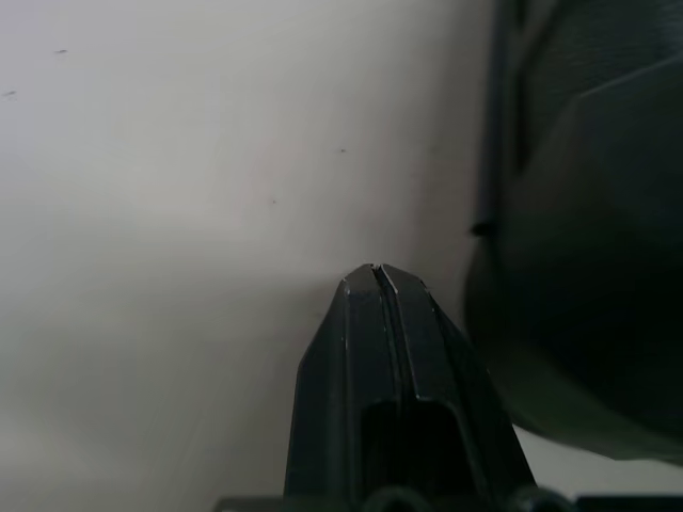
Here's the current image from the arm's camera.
Is the spot at (337,266) set back farther from the camera than the spot at (387,313)?
Yes.
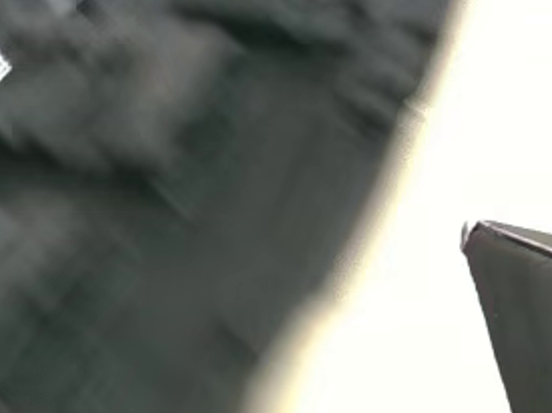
Is the spot at (512,323) set back farther from the camera than the spot at (328,15)?
No.
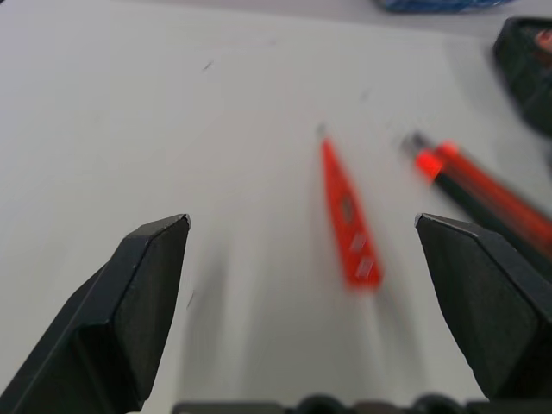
Is the spot at (330,140) set back farther from the camera than the spot at (368,260)?
Yes.
